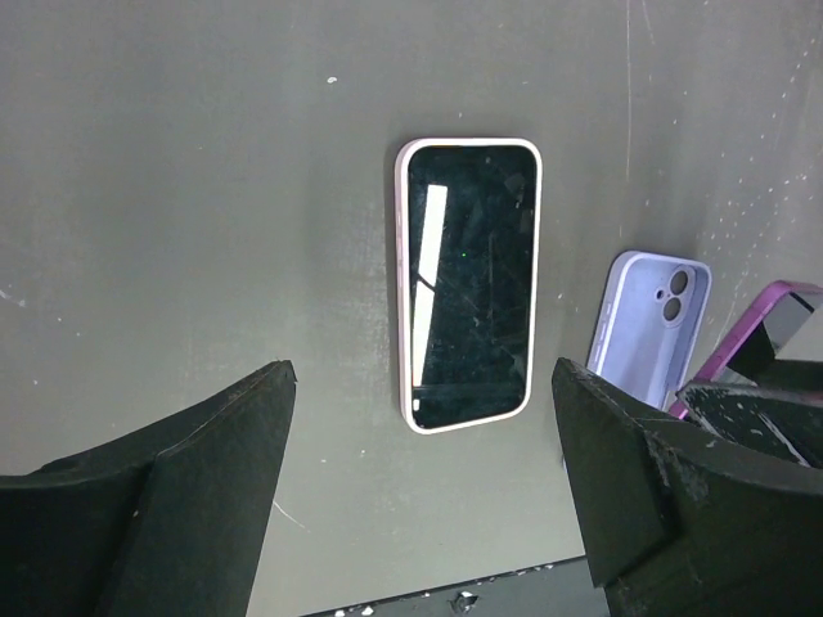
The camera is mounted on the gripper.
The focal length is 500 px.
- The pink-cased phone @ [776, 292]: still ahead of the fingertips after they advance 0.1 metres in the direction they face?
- nope
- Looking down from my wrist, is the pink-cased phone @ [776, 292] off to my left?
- nope
